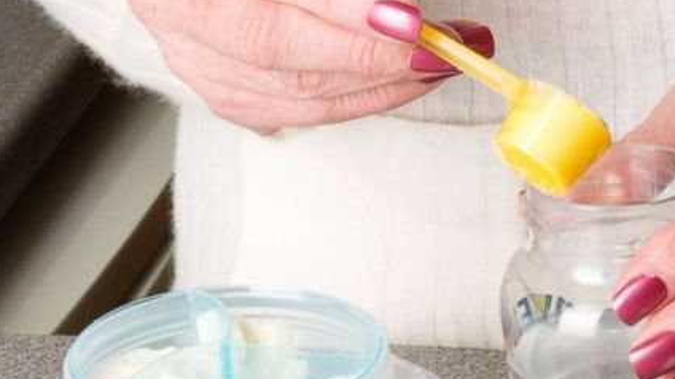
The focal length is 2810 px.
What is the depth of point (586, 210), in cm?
84.9
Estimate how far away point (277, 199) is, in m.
1.090
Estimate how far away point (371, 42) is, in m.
0.876
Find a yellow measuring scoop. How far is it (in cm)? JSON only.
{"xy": [530, 120], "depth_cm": 83.0}
